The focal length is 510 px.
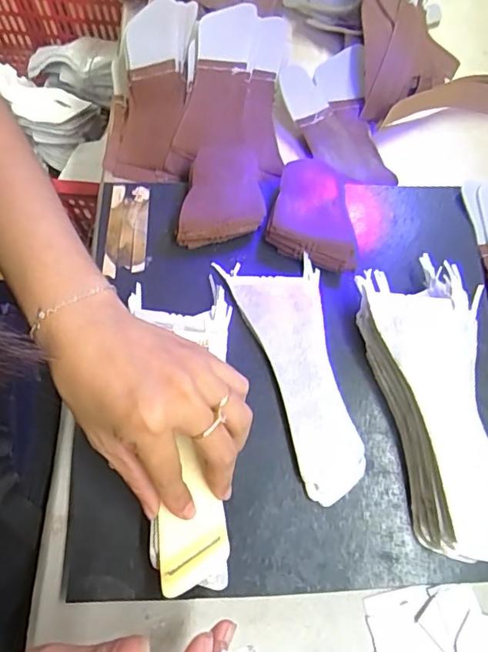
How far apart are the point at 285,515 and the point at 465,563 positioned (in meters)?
0.119

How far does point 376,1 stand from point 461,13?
11.6 centimetres

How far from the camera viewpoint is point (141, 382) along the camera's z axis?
0.261m

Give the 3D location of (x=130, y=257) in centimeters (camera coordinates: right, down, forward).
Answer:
(-8.8, -5.3, 39.4)

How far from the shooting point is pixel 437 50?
0.500 m

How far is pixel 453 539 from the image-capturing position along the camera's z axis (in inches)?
12.13

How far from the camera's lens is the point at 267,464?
34.6 centimetres

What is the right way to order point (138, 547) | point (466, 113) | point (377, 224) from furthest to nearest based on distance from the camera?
point (466, 113)
point (377, 224)
point (138, 547)

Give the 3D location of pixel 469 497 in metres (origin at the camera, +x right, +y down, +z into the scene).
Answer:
(0.136, 0.104, 0.307)

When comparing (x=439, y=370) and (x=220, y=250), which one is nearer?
(x=439, y=370)

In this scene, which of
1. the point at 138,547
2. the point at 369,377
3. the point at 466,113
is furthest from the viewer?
the point at 466,113

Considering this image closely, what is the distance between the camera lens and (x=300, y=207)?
38.9cm

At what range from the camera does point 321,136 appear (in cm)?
45.8

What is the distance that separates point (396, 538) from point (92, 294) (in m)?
0.249

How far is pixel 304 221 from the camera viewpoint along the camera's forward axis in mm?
385

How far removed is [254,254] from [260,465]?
16.0 cm

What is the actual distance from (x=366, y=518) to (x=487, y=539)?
7.3cm

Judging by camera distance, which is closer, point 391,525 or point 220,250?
point 391,525

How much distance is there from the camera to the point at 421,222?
41.8 cm

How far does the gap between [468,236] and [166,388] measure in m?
0.292

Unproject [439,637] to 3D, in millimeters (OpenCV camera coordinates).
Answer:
(128, 203, 330)

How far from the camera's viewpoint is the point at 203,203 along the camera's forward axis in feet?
1.272
